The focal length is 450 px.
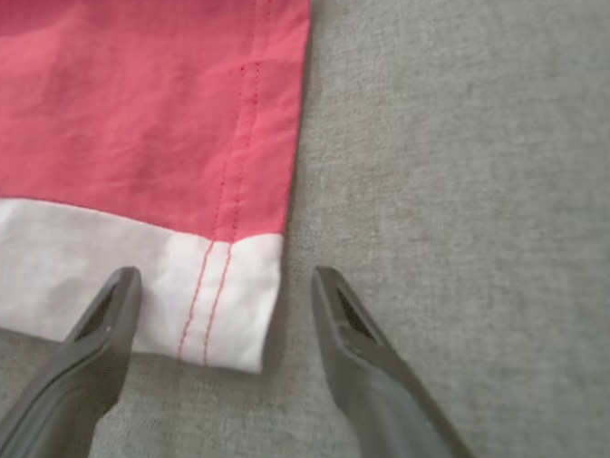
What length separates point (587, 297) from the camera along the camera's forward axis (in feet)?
0.30

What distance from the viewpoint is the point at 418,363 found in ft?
0.30

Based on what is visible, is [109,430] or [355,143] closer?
[109,430]

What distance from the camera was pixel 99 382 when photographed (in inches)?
3.00

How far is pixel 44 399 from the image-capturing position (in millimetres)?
66

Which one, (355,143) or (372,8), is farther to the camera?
(372,8)

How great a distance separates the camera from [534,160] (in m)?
0.11

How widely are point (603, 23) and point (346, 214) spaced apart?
8.5cm

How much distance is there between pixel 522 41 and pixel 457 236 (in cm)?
6.3

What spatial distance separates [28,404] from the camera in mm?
64

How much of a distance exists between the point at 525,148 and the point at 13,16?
0.19 metres

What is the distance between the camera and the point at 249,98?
139mm

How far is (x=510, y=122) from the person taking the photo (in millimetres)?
116

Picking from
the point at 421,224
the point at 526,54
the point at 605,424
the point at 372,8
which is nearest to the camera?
the point at 605,424

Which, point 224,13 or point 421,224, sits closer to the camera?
point 421,224

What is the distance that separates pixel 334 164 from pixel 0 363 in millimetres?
105

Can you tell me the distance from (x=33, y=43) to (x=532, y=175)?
0.540ft

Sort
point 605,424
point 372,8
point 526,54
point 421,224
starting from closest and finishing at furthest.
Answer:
point 605,424
point 421,224
point 526,54
point 372,8

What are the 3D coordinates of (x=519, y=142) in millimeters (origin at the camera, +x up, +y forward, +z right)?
(19, 112, 48)

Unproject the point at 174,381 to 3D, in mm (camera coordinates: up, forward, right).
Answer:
(-35, 97, -29)

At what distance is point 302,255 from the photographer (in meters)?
0.10

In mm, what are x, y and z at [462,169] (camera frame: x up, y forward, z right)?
(14, 111, 35)

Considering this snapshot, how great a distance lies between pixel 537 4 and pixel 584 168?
0.06 metres
